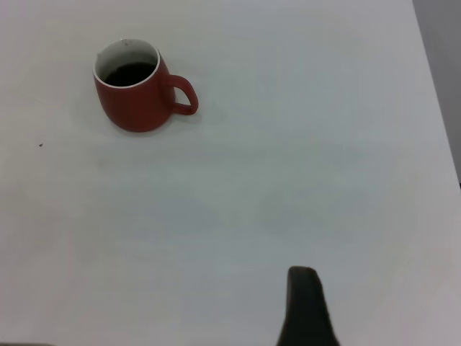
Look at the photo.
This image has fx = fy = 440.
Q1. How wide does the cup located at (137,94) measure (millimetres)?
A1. 92 mm

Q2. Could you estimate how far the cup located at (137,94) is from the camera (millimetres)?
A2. 513 mm

